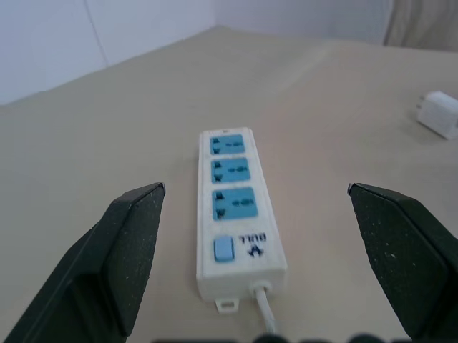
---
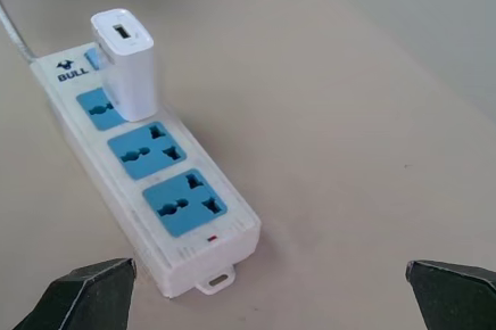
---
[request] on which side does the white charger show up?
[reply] left
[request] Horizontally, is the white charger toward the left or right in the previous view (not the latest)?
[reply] right
